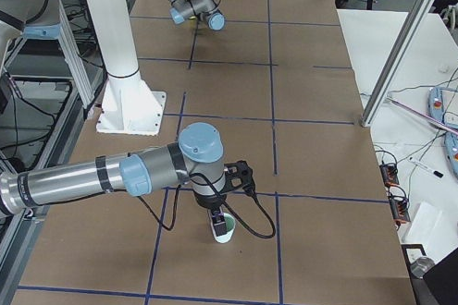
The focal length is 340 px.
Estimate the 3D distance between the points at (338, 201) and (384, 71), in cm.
50.7
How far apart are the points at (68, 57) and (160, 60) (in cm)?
56.3
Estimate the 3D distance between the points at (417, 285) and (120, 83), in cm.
124.0
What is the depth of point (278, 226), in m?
1.155
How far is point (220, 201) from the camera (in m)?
0.755
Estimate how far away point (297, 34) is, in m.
1.872
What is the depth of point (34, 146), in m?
2.351
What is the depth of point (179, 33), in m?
1.864
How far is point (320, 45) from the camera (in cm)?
180.4
